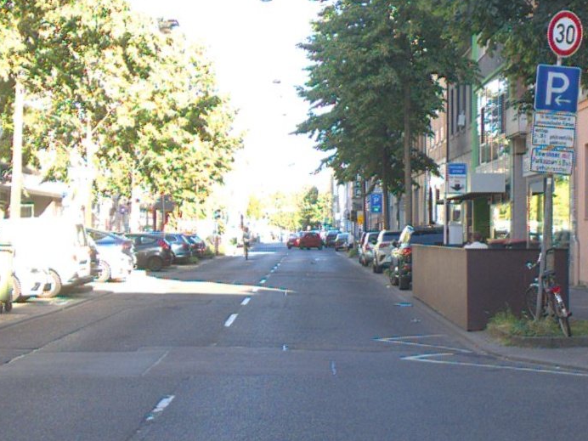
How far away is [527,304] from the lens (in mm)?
21768

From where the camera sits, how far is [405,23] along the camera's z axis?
156ft

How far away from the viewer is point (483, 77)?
2067 inches

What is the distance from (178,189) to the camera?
68629mm

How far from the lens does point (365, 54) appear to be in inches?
1765

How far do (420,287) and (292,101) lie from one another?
29.5 m

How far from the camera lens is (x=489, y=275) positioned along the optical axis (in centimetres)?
2180

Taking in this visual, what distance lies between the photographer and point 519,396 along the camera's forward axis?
1341 cm

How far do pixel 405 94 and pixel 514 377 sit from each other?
3246 centimetres

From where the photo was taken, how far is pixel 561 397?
13.4 meters

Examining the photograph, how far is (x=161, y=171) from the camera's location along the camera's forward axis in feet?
191

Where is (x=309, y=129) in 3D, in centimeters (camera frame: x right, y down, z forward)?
(68, -372, 5893)

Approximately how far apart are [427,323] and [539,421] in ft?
45.5

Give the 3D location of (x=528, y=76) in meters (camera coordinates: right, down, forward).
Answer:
(3.60, -2.10, 20.94)

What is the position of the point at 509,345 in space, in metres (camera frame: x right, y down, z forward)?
(3.00, 1.66, 19.01)
